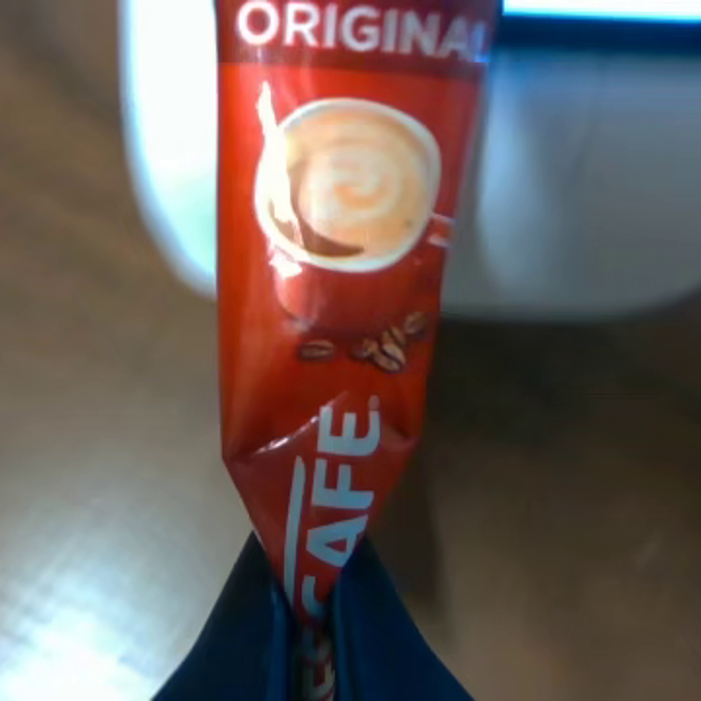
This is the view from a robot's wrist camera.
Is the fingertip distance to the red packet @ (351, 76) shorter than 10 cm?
yep
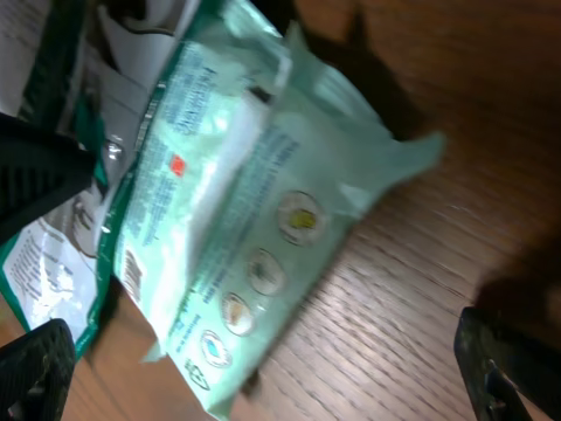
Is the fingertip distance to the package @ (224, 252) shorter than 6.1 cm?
yep
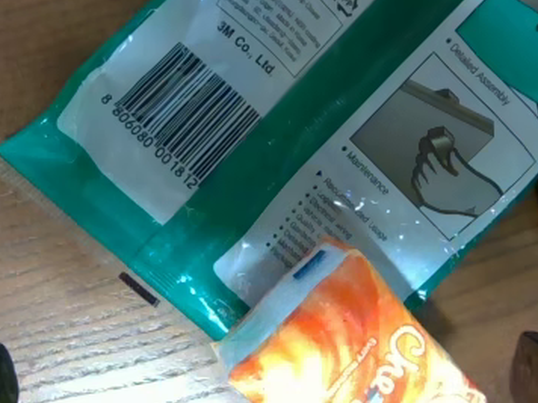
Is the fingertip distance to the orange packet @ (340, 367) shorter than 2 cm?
nope
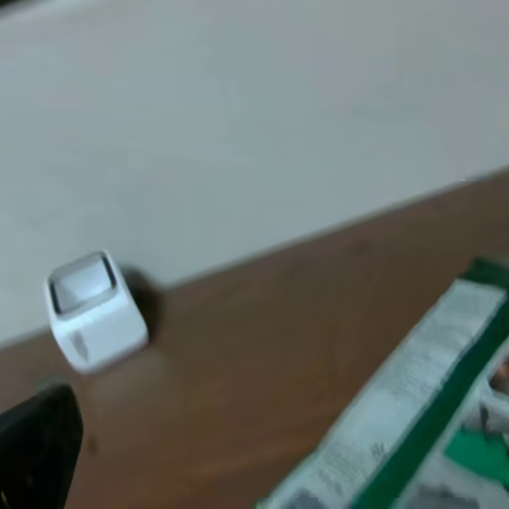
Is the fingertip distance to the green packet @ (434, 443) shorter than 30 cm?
yep
